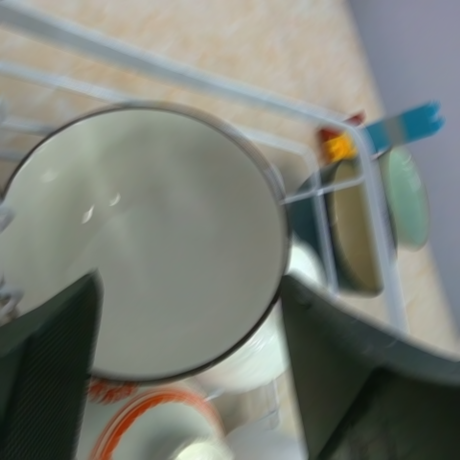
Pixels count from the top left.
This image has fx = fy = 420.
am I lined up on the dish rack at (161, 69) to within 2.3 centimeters no
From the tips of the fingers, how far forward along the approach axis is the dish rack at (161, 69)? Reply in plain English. 6.6 centimeters in the pointing direction.
